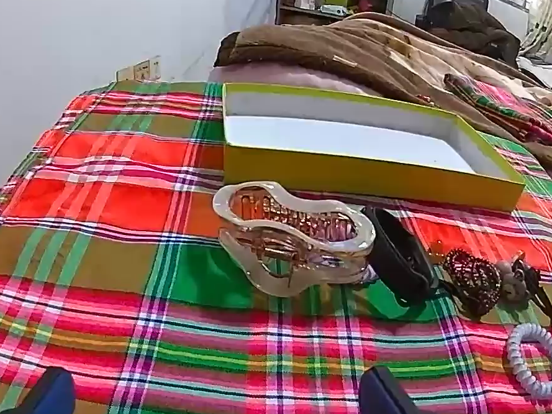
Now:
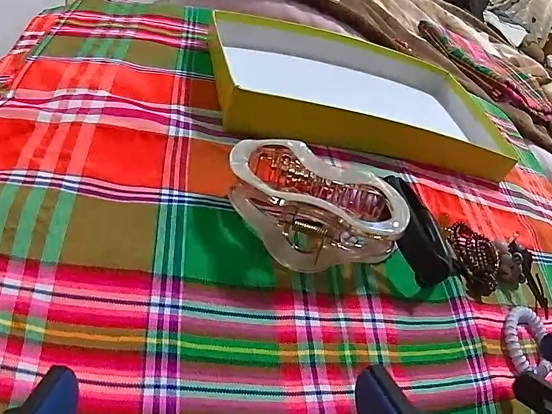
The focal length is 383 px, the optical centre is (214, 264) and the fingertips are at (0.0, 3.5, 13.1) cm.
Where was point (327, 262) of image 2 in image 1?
[301, 285]
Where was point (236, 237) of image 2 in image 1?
[222, 269]
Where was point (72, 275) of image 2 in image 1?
[79, 295]
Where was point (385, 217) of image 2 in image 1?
[350, 238]
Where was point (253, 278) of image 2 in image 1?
[232, 301]
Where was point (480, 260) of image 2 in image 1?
[478, 281]
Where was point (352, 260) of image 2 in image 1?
[326, 282]
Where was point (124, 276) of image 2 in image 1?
[121, 297]
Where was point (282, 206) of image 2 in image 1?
[250, 233]
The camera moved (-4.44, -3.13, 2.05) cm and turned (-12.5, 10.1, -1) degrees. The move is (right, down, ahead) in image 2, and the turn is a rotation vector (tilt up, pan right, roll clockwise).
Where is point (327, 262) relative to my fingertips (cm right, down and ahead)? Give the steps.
In image 1: (301, 285)
Lens distortion: small
With the camera's turn undone = (301, 285) rotated by (12.5, -10.1, 1) degrees = (233, 202)
Shift in x = 233 - 327 = -94 px
Pixels from centre = 233 - 214 = 19 px
Depth = (focal length × move right - pixels from centre × move ahead) / shift = (383 × (-4.44) - 19 × 2.05) / (-94) = (-1700.52 - 38.95) / (-94) = -1739.47 / (-94) = 18.5 cm
Right of the camera = (x - centre x) × depth / focal length = (327 - 214) × 18.5 / 383 = 5.5 cm
Down from the camera = (y - centre y) × depth / focal length = (262 - 264) × 18.5 / 383 = -0.1 cm
Offset = (right, down, depth) - fingertips = (5.5, -0.1, 18.5) - (0.0, 3.5, 13.1) = (5.5, -3.6, 5.4) cm
Would the fingertips close on that exact spot? no
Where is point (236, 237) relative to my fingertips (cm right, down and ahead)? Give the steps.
In image 1: (222, 269)
Lens distortion: small
With the camera's turn undone = (222, 269) rotated by (12.5, -10.1, 1) degrees = (154, 183)
Shift in x = 154 - 236 = -82 px
Pixels from centre = 154 - 214 = -60 px
Depth = (focal length × move right - pixels from centre × move ahead) / shift = (383 × (-4.44) - (-60) × 2.05) / (-82) = (-1700.52 - (-123)) / (-82) = -1577.52 / (-82) = 19.2 cm
Right of the camera = (x - centre x) × depth / focal length = (236 - 214) × 19.2 / 383 = 1.1 cm
Down from the camera = (y - centre y) × depth / focal length = (237 - 264) × 19.2 / 383 = -1.4 cm
Offset = (right, down, depth) - fingertips = (1.1, -1.4, 19.2) - (0.0, 3.5, 13.1) = (1.1, -4.9, 6.1) cm
Would the fingertips close on that exact spot? no
